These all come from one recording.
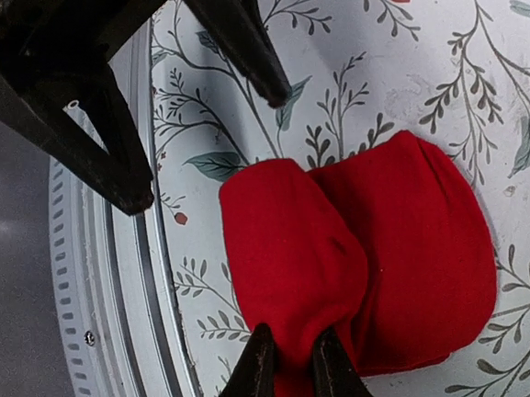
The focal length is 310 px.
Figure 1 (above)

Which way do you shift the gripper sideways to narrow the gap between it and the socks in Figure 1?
right

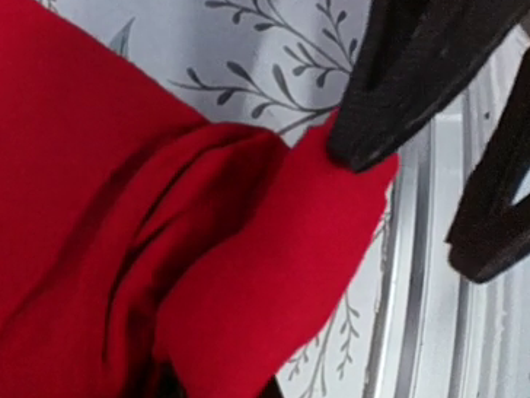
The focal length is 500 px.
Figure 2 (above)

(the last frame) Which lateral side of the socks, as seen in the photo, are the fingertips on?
right

